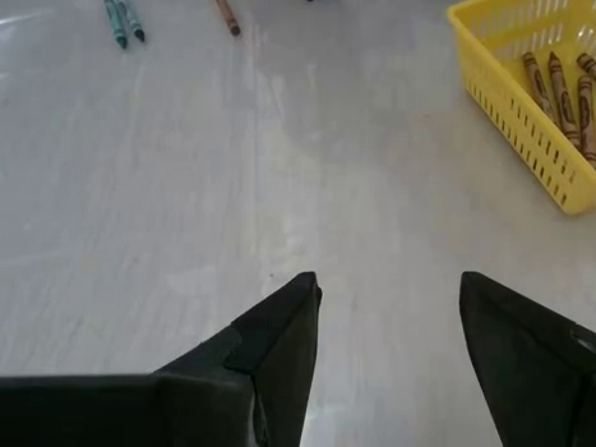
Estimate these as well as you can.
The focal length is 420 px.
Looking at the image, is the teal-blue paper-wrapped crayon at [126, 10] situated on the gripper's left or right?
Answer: Left!
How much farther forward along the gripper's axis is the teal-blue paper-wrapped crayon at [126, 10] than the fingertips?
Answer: 0.354 metres from the fingertips.
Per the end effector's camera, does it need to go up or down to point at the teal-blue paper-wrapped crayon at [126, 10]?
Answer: Should be up.
